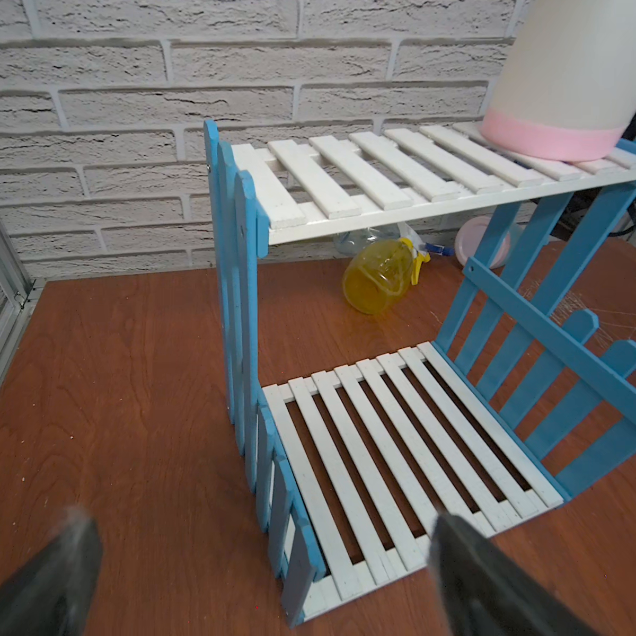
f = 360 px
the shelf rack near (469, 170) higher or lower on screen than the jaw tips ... higher
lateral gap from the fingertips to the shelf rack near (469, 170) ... 0.123 m right
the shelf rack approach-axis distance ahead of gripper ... 0.173 m
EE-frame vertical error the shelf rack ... 0.070 m up
